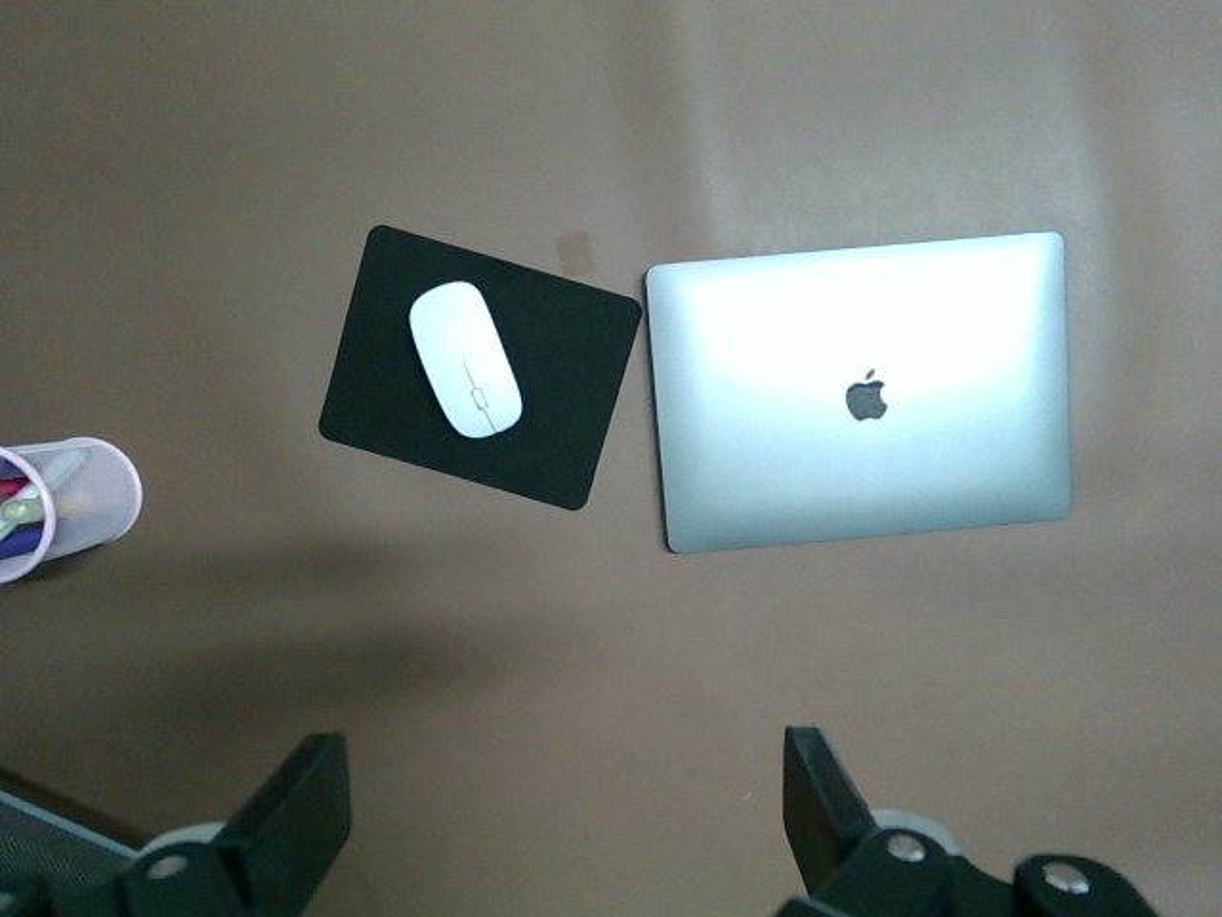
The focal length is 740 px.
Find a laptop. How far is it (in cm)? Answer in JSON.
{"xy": [854, 392], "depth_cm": 53.9}
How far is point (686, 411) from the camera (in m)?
0.539
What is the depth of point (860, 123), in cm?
52.6
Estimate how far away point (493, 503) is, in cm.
55.1
